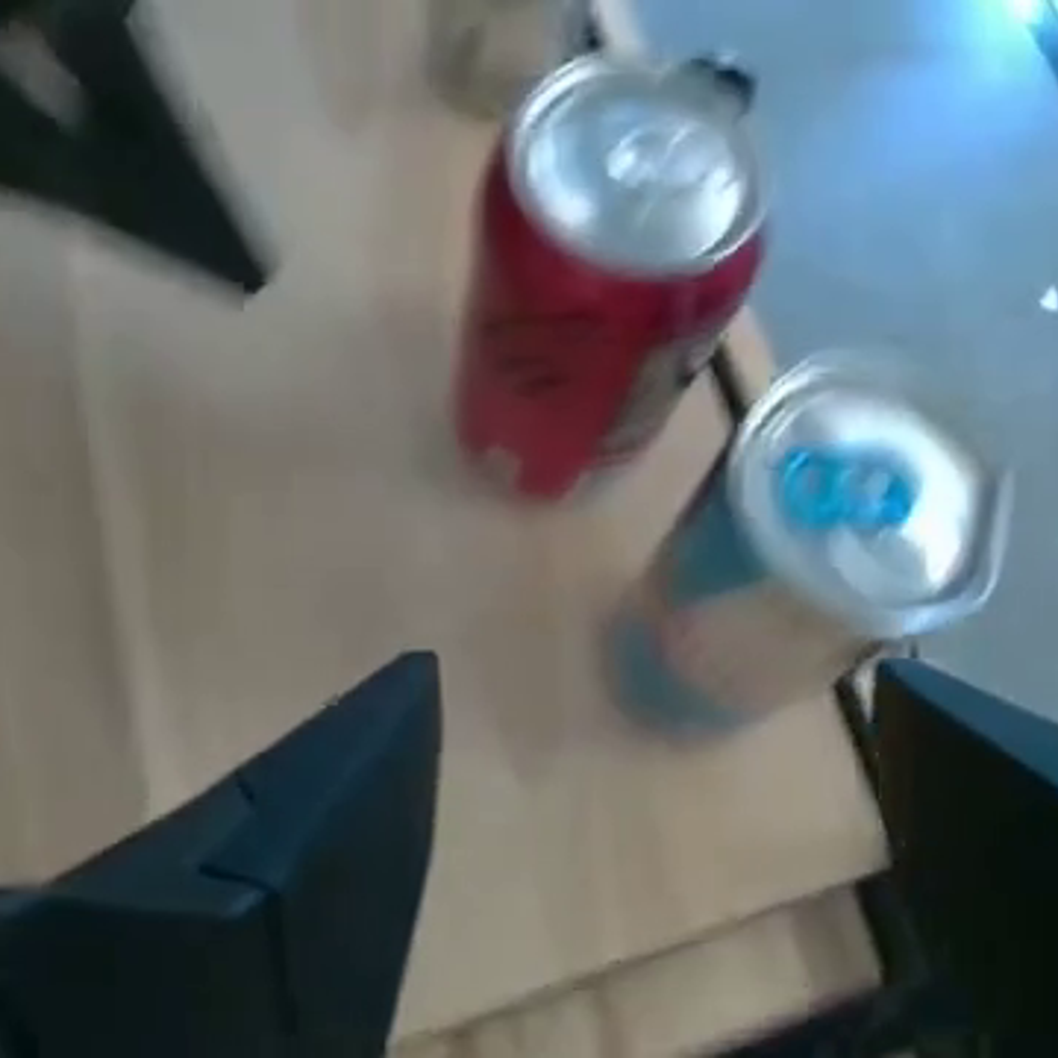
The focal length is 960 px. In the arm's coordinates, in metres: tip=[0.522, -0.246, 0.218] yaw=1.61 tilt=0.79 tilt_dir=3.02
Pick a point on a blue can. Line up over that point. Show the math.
Blue can: pixel (853, 515)
Where the gripper would land: (529, 842)
Error right in the image ~ 0.041 m
Error up in the image ~ 0.040 m
Image right, in the arm's axes = (cos(yaw), sin(yaw)) = (cos(1.61), sin(1.61)) = (-0.039, 0.999)
Image up, in the arm's axes = (-sin(yaw), cos(yaw)) = (-0.999, -0.039)
Move = error right * image right + error up * image up = 0.041 * (-0.039, 0.999) + 0.040 * (-0.999, -0.039) = (-0.042, 0.039) m
Goal = tip + move = (0.522, -0.246) + (-0.042, 0.039) = (0.480, -0.207) m
Length of the move = sqrt((-0.042)**2 + 0.039**2) = 0.057 m
Lined up before moving (within 0.02 m)? 0.057 >= 0.02, so no
